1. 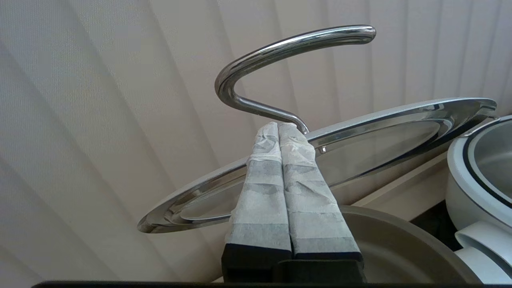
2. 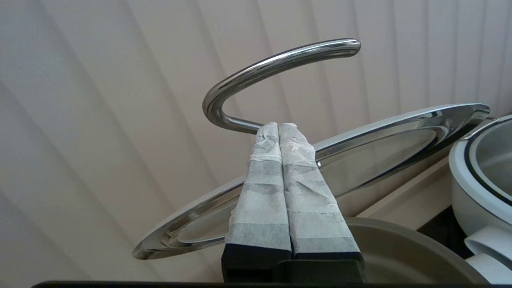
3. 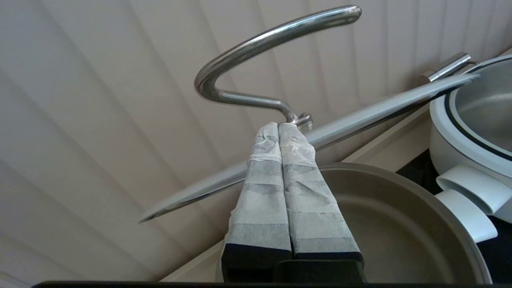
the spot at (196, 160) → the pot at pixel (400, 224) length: 30.8 centimetres
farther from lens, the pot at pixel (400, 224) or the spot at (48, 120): The pot at pixel (400, 224)
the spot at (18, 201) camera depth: 31.0 centimetres
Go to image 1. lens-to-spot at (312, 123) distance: 41.0 centimetres
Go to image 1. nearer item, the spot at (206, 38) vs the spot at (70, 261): The spot at (206, 38)
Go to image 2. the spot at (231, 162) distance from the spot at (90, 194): 18.1 centimetres
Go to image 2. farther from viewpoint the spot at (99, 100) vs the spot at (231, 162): The spot at (231, 162)
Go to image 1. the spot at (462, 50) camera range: 47.2 centimetres
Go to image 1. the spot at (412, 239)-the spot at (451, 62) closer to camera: The spot at (412, 239)
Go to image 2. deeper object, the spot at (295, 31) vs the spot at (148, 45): The spot at (295, 31)
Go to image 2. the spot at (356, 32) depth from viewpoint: 38.1 centimetres
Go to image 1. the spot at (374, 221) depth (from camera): 35.6 centimetres
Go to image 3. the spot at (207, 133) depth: 38.2 centimetres
